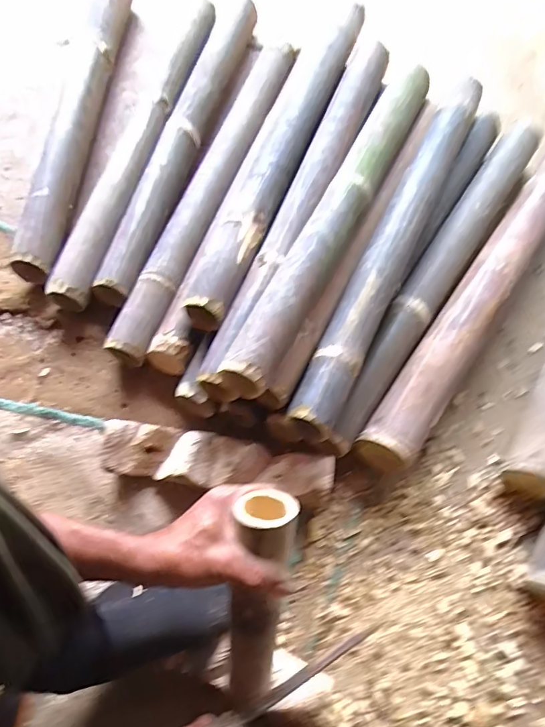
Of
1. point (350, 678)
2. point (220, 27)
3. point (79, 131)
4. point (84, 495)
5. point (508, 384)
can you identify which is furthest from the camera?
point (220, 27)

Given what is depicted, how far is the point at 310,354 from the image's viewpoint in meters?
0.615

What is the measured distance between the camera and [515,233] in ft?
2.479

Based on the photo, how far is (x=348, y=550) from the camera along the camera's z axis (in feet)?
1.861

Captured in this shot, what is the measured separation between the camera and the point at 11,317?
706 millimetres

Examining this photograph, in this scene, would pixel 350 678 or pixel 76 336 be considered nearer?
pixel 350 678

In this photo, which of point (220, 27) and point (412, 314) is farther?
point (220, 27)

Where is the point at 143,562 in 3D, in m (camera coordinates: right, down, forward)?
(-0.109, 0.169, 0.344)

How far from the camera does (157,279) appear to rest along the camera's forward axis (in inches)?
27.15

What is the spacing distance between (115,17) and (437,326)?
84.8cm

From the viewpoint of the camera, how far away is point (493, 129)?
887mm

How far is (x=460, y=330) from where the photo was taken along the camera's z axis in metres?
0.662

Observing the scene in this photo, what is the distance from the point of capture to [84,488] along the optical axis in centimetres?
58.2

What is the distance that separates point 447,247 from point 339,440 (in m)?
0.345

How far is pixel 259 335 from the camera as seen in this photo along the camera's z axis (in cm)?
53.1

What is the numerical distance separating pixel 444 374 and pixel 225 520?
393 millimetres

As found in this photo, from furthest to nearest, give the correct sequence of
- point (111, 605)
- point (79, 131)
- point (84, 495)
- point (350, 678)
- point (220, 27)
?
point (220, 27) > point (79, 131) > point (84, 495) > point (350, 678) > point (111, 605)

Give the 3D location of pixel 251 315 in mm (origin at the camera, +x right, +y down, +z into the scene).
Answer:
(-26, -47, 563)

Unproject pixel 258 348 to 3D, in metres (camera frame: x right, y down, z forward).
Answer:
(-0.017, -0.008, 0.524)

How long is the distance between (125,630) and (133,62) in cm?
99.4

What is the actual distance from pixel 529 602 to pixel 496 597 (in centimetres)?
4.2

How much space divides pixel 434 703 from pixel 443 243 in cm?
63.8

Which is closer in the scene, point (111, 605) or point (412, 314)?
point (111, 605)
